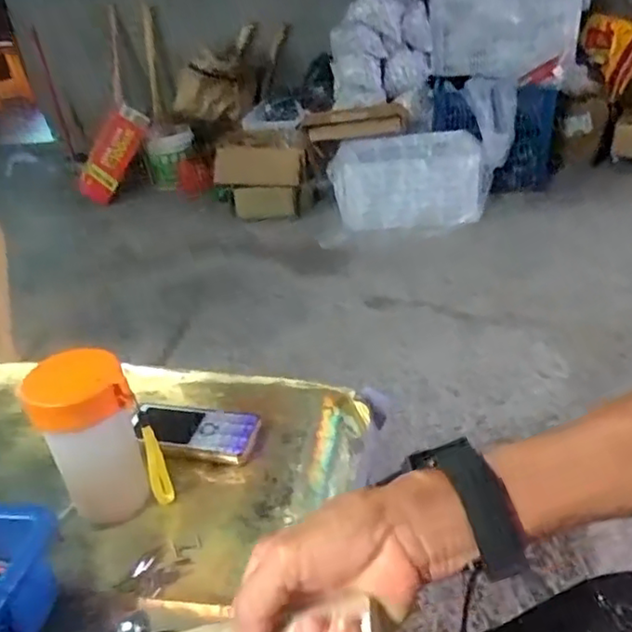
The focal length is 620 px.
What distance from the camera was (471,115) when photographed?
2476mm

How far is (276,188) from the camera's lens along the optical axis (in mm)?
2520

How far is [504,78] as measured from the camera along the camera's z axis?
2.484 meters

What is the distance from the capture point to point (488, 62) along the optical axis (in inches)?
99.00

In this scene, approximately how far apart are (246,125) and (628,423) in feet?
8.352

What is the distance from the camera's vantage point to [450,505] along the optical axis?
0.306m

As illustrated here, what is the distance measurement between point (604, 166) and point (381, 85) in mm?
930

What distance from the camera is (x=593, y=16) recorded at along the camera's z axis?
2.374m

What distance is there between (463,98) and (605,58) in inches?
20.76

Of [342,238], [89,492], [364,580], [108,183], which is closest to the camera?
[364,580]

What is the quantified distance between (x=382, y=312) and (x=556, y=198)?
2.682 ft

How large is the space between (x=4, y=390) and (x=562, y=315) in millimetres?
2042

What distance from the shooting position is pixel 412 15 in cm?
243.6

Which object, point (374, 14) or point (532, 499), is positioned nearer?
point (532, 499)

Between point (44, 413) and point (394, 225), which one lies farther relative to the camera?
point (394, 225)

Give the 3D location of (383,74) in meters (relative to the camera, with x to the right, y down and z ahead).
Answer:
(0.265, -0.949, 2.441)

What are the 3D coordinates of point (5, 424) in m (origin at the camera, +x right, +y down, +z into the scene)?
(-0.310, 0.108, 0.618)

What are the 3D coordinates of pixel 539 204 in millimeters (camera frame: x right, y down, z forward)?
(871, -437, 2419)

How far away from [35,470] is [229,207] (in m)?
1.997

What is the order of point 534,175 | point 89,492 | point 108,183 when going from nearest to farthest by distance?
point 89,492, point 534,175, point 108,183

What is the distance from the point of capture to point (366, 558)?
287mm

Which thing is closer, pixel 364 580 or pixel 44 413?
pixel 364 580

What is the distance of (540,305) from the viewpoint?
228.2 cm
